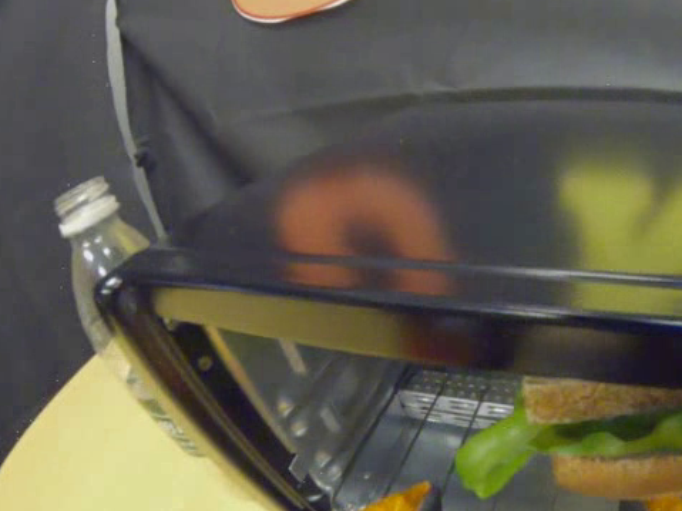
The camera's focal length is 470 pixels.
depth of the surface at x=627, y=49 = 0.36 m
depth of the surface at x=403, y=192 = 0.13 m
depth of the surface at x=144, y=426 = 0.37 m
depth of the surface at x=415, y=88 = 0.51 m
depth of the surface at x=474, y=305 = 0.07 m
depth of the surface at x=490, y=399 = 0.22 m
